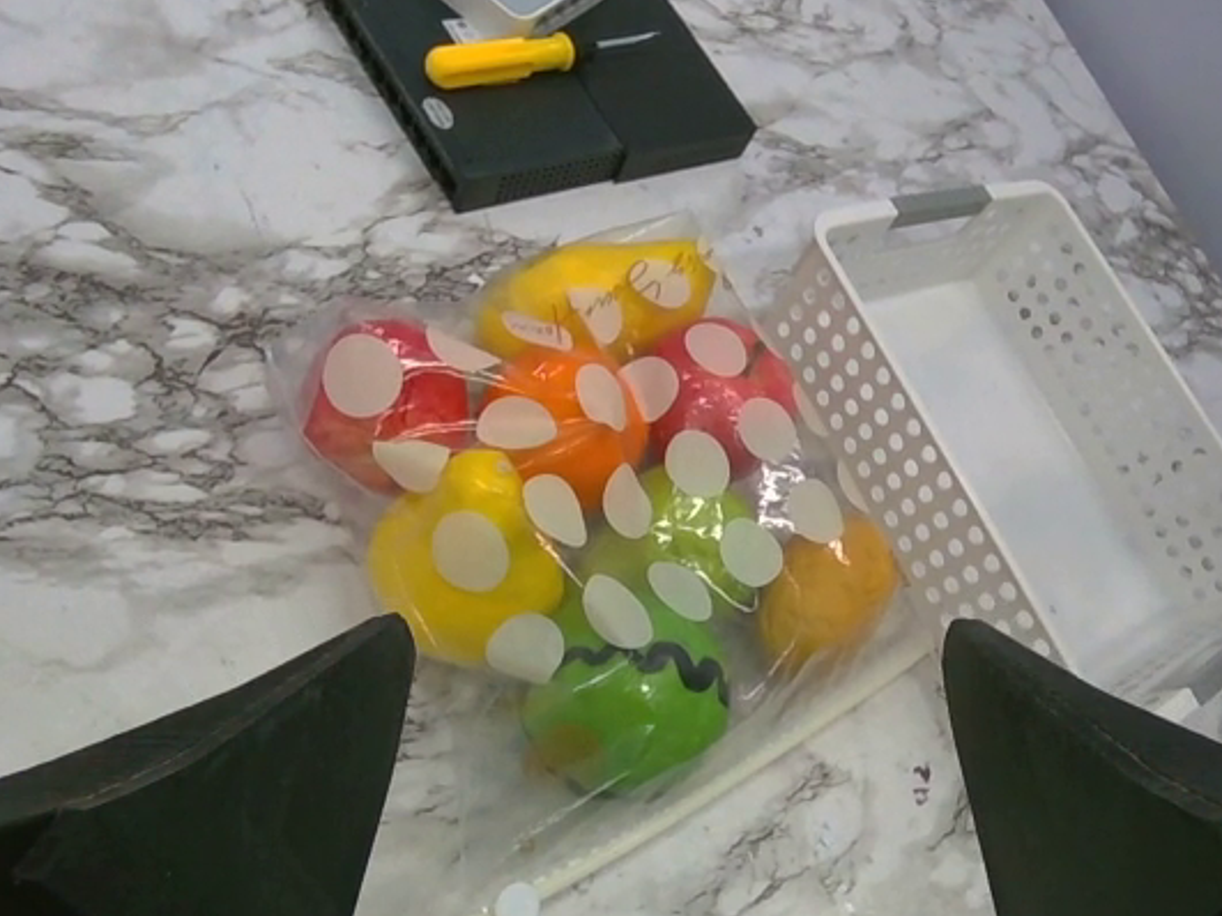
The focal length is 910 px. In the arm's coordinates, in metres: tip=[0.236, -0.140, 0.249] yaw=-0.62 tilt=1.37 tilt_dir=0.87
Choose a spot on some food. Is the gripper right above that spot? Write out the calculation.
Food: at (834, 588)
Spot straight below the gripper: (441, 839)
Offset right in the image ≈ 0.141 m
Offset up in the image ≈ 0.105 m
Image right, in the arm's axes = (cos(yaw), sin(yaw)) = (cos(-0.62), sin(-0.62)) = (0.814, -0.581)
Image up, in the arm's axes = (-sin(yaw), cos(yaw)) = (0.581, 0.814)
Move = offset right · image right + offset up · image up = 0.141 · (0.814, -0.581) + 0.105 · (0.581, 0.814) = (0.176, 0.004) m
Target = tip + move = (0.236, -0.140) + (0.176, 0.004) = (0.412, -0.136) m
Distance to move = √(0.176² + 0.004²) = 0.176 m
Lined up (within 0.02 m)? 0.176 ≥ 0.02, so no
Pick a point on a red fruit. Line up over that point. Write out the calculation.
Red fruit: at (726, 369)
Spot straight below the gripper: (441, 839)
Offset right in the image ≈ 0.083 m
Offset up in the image ≈ 0.192 m
Image right, in the arm's axes = (cos(yaw), sin(yaw)) = (cos(-0.62), sin(-0.62)) = (0.814, -0.581)
Image up, in the arm's axes = (-sin(yaw), cos(yaw)) = (0.581, 0.814)
Move = offset right · image right + offset up · image up = 0.083 · (0.814, -0.581) + 0.192 · (0.581, 0.814) = (0.179, 0.108) m
Target = tip + move = (0.236, -0.140) + (0.179, 0.108) = (0.415, -0.032) m
Distance to move = √(0.179² + 0.108²) = 0.209 m
Already lined up (within 0.02 m)? 0.209 ≥ 0.02, so no
